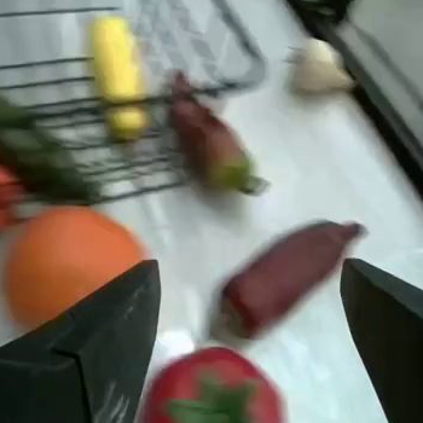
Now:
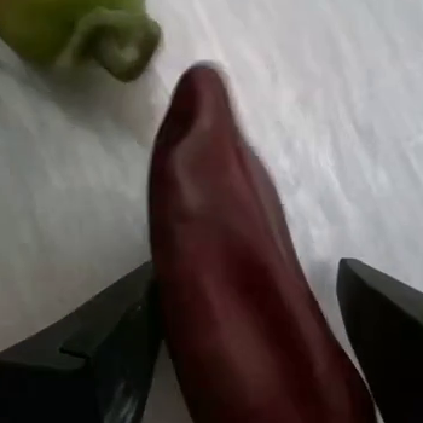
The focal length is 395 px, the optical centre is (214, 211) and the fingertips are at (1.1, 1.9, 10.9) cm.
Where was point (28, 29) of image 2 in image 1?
[224, 176]
